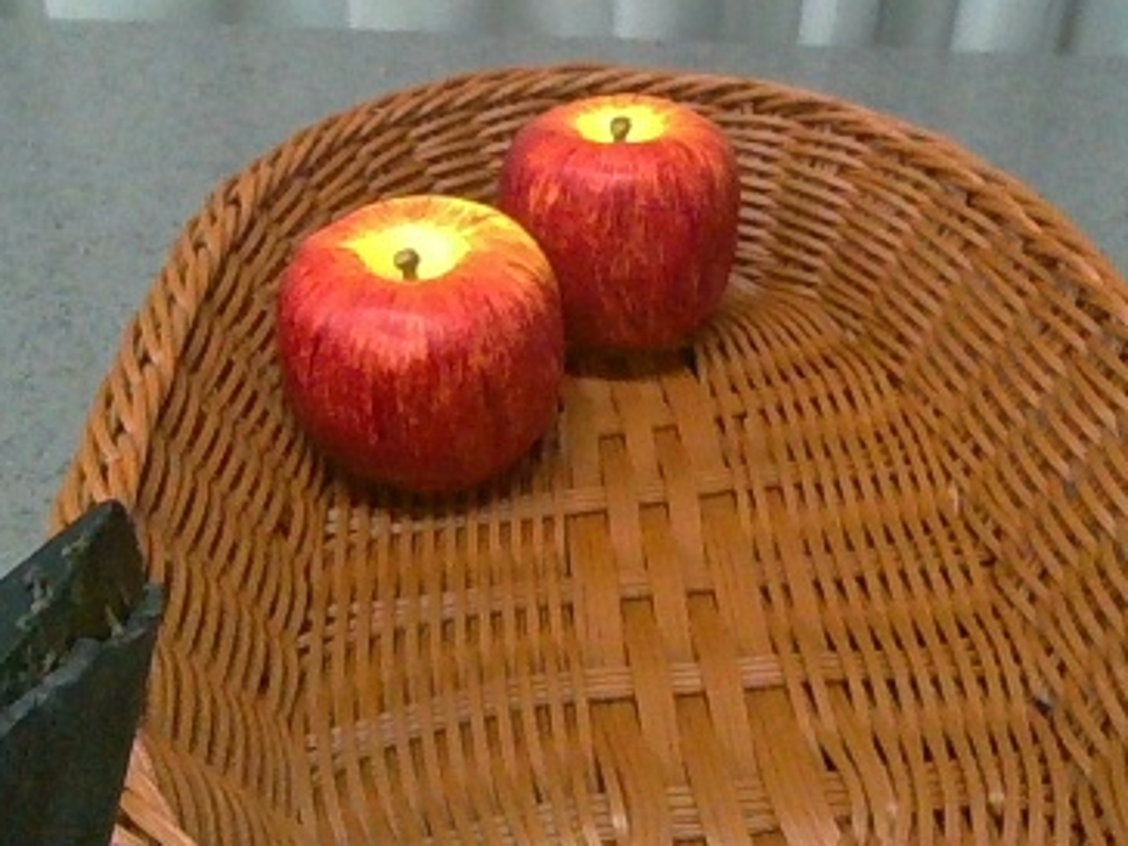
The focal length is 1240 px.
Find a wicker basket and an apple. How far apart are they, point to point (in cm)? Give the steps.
Wicker basket: at (779, 689), depth ≈ 26.0 cm
Apple: at (419, 305), depth ≈ 28.0 cm
Difference across the image ≈ 11.2 cm
Depth difference = 28.0 - 26.0 = 2.0 cm
Total distance = sqrt(difference across the image^2 + depth difference^2) = sqrt(11.2^2 + 2.0^2) = 11.4 cm
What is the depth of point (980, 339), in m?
0.336
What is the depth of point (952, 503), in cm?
31.2
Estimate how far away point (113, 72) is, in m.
0.589
